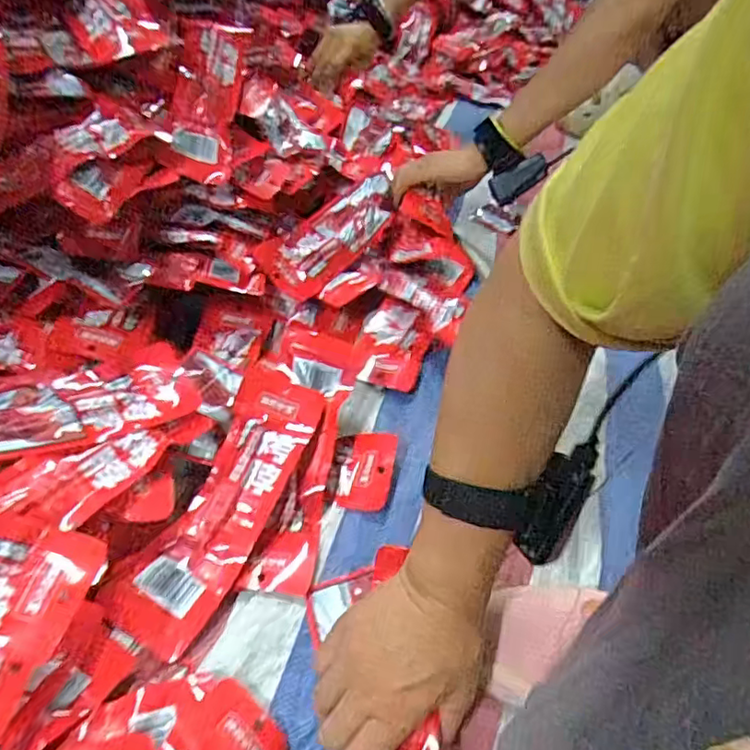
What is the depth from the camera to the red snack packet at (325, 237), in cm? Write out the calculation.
Opposite edges: (260, 264), (388, 177)
Real size across the view ≈ 18.7 cm
Apparent size = √((388 − 260)² + (264 − 177)²) = 155 px
Focal length ≈ 590 px
Distance = focal length × real size / apparent size = 590 × 18.7 / 155 = 71.2 cm
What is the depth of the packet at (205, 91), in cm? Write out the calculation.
Opposite edges: (215, 22), (194, 179)
Real size across the view ≈ 18.0 cm
Apparent size = √((215 − 194)² + (179 − 22)²) = 158 px
Distance = focal length × real size / apparent size = 590 × 18.0 / 158 = 67.2 cm
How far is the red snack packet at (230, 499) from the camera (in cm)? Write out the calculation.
Opposite edges: (306, 387), (133, 640)
Real size across the view ≈ 25.9 cm
Apparent size = √((306 − 133)² + (640 − 387)²) = 306 px
Distance = focal length × real size / apparent size = 590 × 25.9 / 306 = 49.9 cm
